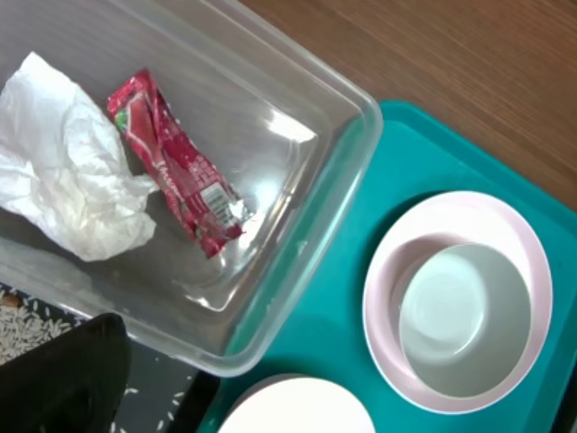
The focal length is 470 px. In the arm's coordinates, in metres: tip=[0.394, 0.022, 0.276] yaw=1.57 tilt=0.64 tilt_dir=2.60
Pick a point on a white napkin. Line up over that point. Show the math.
White napkin: at (44, 165)
Where the gripper would land: (223, 246)
Offset right in the image ≈ -0.112 m
Offset up in the image ≈ 0.053 m
Image right, in the arm's axes = (cos(yaw), sin(yaw)) = (cos(1.57), sin(1.57)) = (0.001, 1.000)
Image up, in the arm's axes = (-sin(yaw), cos(yaw)) = (-1.000, 0.001)
Move = offset right × image right + offset up × image up = -0.112 × (0.001, 1.000) + 0.053 × (-1.000, 0.001) = (-0.053, -0.112) m
Goal = tip + move = (0.394, 0.022) + (-0.053, -0.112) = (0.341, -0.090) m
Distance to move = √((-0.053)² + (-0.112)²) = 0.124 m
Lined up already (within 0.02 m)? 0.124 ≥ 0.02, so no
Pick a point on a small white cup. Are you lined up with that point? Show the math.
Small white cup: at (466, 312)
Where the gripper would land: (223, 246)
Offset right in the image ≈ 0.211 m
Offset up in the image ≈ -0.061 m
Image right, in the arm's axes = (cos(yaw), sin(yaw)) = (cos(1.57), sin(1.57)) = (0.001, 1.000)
Image up, in the arm's axes = (-sin(yaw), cos(yaw)) = (-1.000, 0.001)
Move = offset right × image right + offset up × image up = 0.211 × (0.001, 1.000) + (-0.061) × (-1.000, 0.001) = (0.061, 0.211) m
Goal = tip + move = (0.394, 0.022) + (0.061, 0.211) = (0.455, 0.233) m
Distance to move = √(0.061² + 0.211²) = 0.220 m
Lined up (within 0.02 m)? 0.220 ≥ 0.02, so no
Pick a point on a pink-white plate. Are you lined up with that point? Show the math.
Pink-white plate: at (460, 217)
Where the gripper would land: (223, 246)
Offset right in the image ≈ 0.200 m
Offset up in the image ≈ 0.023 m
Image right, in the arm's axes = (cos(yaw), sin(yaw)) = (cos(1.57), sin(1.57)) = (0.001, 1.000)
Image up, in the arm's axes = (-sin(yaw), cos(yaw)) = (-1.000, 0.001)
Move = offset right × image right + offset up × image up = 0.200 × (0.001, 1.000) + 0.023 × (-1.000, 0.001) = (-0.023, 0.200) m
Goal = tip + move = (0.394, 0.022) + (-0.023, 0.200) = (0.371, 0.222) m
Distance to move = √((-0.023)² + 0.200²) = 0.201 m
Lined up (within 0.02 m)? 0.201 ≥ 0.02, so no
